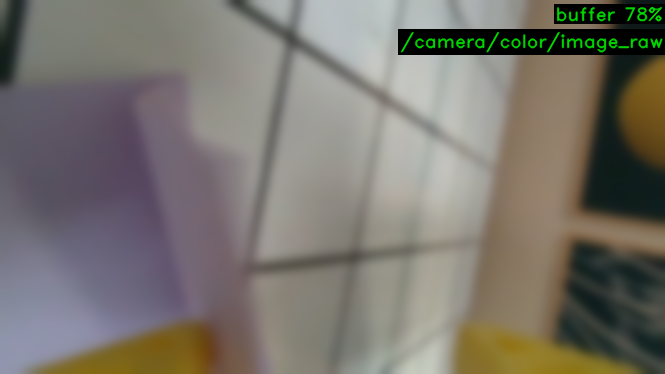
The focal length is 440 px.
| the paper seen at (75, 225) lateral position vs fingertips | 0.07 meters to the left |
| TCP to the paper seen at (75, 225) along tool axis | 0.03 meters |
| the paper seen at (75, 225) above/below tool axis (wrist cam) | 0.01 meters up |
